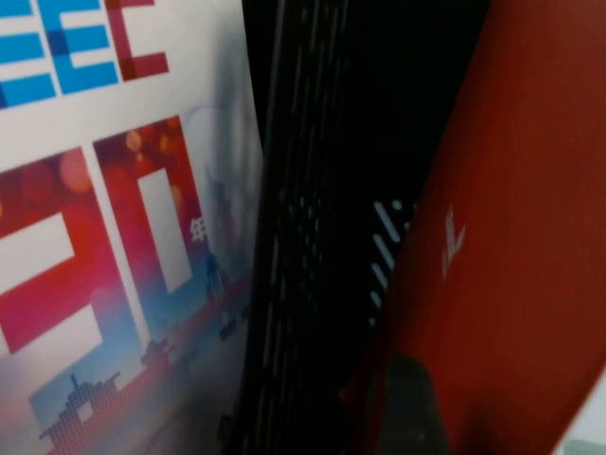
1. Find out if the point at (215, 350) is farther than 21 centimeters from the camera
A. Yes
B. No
A.
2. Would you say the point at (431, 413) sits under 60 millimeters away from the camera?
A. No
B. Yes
A.
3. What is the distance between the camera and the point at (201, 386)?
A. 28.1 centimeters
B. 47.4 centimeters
A.
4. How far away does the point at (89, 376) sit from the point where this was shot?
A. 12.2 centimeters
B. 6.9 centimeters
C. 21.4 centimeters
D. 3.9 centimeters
C.
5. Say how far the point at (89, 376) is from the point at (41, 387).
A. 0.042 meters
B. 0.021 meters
B.
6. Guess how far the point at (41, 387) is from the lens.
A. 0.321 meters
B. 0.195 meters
B.
